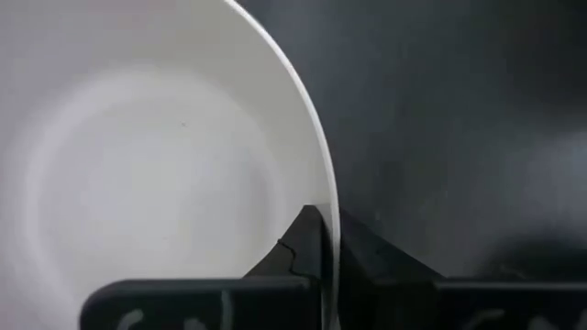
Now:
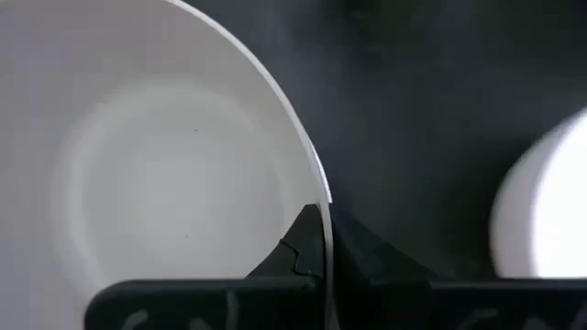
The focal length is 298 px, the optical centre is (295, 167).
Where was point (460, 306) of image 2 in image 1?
on the gripper
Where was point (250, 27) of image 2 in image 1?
out of view
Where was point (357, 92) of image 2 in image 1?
out of view
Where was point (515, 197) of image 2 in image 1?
out of view
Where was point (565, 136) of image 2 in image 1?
out of view
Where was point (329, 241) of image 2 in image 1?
on the gripper
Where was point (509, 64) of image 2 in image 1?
out of view
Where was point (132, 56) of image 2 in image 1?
out of view
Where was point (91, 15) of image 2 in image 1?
out of view
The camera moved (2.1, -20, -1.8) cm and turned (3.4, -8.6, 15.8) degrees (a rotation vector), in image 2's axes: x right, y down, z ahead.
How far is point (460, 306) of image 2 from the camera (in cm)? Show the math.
Match in image 1: it moves with the camera, so can't triangulate
Depth by eye: about 3.6 cm
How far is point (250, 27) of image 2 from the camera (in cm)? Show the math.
Match in image 1: out of view, so can't triangulate
Depth by eye: about 21.0 cm
